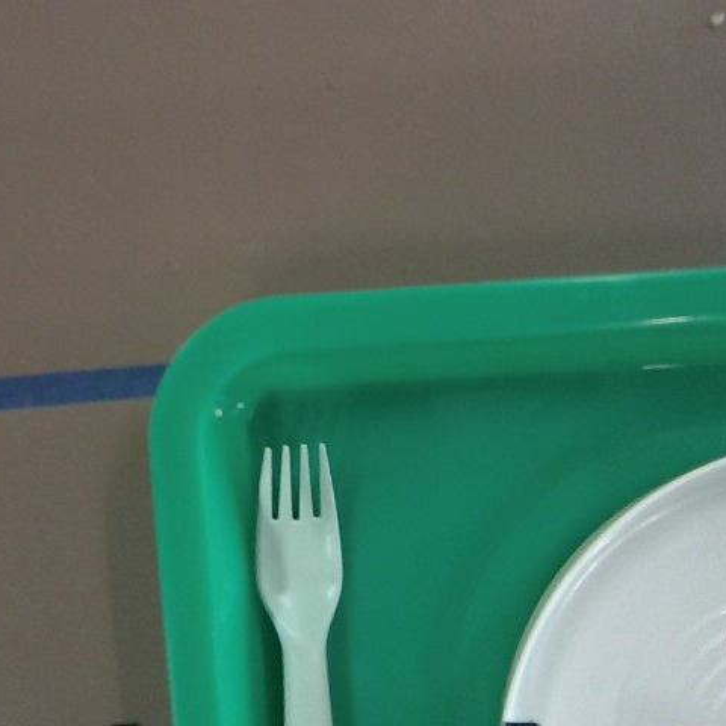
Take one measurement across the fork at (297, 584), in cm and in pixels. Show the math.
Actual size ≈ 2.5 cm
Opposite edges: (257, 584), (341, 584)
Size in pixels = 341 - 257 = 84 px
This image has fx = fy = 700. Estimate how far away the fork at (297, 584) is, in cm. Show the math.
Depth = focal length × actual size / size in pixels = 700 × 2.5 / 84 = 20.8 cm
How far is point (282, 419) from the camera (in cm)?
21.1
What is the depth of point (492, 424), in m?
0.212
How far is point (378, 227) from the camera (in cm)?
21.2
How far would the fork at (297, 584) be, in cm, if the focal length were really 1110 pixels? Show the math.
Depth = focal length × actual size / size in pixels = 1110 × 2.5 / 84 = 33.0 cm
